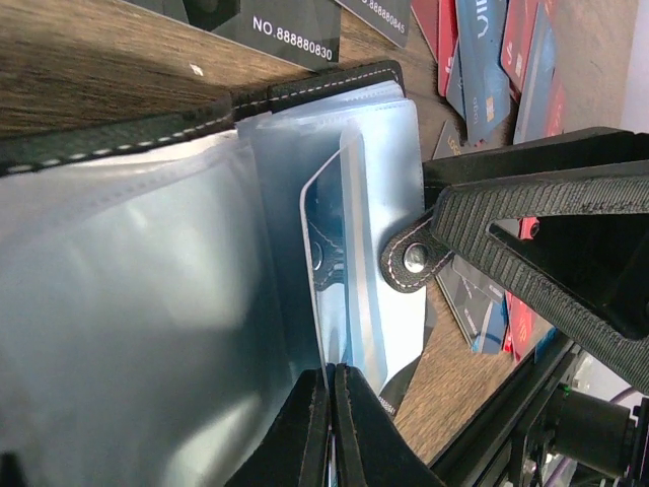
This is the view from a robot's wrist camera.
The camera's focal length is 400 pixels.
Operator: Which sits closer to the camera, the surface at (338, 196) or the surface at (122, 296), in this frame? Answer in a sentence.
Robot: The surface at (122, 296) is nearer.
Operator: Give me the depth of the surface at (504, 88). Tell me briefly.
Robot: 0.203 meters, roughly.
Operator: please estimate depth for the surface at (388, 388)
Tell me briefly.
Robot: Close to 0.160 meters.
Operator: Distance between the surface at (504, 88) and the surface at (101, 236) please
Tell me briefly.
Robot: Just about 0.204 meters.
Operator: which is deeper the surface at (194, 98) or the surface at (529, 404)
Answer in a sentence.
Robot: The surface at (529, 404) is further away.
